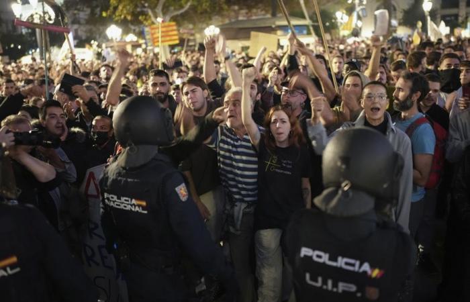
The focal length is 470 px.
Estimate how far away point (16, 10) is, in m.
10.539
